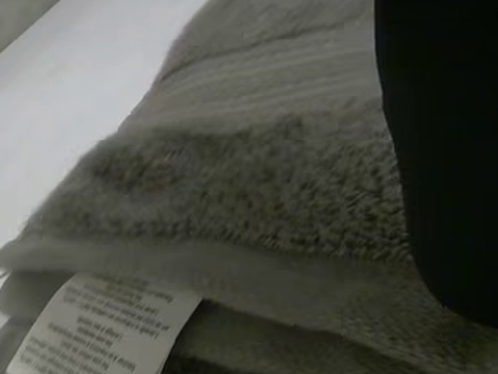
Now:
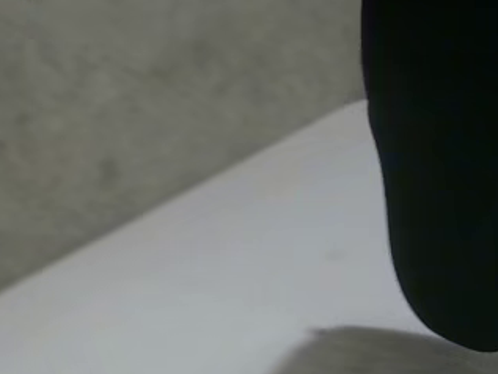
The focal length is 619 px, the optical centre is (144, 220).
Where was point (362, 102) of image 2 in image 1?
out of view
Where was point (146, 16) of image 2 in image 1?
out of view
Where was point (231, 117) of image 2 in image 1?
out of view
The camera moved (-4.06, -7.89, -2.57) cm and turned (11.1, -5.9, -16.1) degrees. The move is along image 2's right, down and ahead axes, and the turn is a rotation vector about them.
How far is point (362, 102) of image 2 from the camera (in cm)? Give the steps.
Same point in image 1: out of view, so can't triangulate
Depth by eye ~ 94.6 cm
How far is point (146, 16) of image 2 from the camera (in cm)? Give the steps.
Same point in image 1: out of view, so can't triangulate
Depth by eye ~ 76.7 cm
